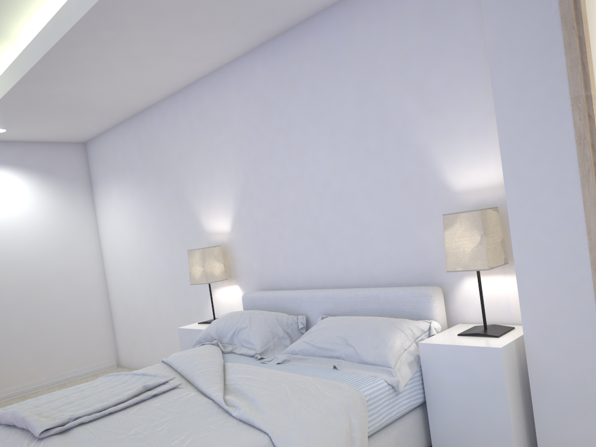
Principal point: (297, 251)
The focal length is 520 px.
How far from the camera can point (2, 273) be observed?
16.4 feet

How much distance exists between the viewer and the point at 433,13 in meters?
2.61

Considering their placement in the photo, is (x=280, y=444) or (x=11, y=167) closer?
(x=280, y=444)

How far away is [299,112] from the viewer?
335 cm

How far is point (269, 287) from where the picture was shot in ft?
12.4

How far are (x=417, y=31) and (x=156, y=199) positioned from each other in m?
2.90

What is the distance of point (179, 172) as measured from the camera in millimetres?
4421

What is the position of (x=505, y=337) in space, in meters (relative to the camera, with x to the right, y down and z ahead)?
(0.93, 0.38, 2.30)

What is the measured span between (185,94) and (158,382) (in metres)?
2.58

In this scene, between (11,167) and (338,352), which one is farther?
(11,167)

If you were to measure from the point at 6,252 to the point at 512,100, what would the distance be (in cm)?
479

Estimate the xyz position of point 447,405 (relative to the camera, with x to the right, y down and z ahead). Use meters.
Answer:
(0.69, 0.71, 2.36)

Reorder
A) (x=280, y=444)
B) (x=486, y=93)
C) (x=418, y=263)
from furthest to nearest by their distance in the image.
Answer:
(x=418, y=263)
(x=486, y=93)
(x=280, y=444)

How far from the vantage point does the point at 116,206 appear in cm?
532

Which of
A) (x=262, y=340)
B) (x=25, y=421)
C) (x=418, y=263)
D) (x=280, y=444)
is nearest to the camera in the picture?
(x=280, y=444)

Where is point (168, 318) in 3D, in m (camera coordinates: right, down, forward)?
(-1.22, 0.64, 4.86)

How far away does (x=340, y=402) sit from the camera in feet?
6.71

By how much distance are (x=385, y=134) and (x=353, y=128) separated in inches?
9.1

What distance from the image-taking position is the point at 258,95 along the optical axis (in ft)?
11.8

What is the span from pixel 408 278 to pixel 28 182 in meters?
4.17

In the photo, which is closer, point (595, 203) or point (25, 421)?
point (595, 203)

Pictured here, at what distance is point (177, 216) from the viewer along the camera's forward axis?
178 inches

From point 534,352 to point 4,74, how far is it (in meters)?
3.89
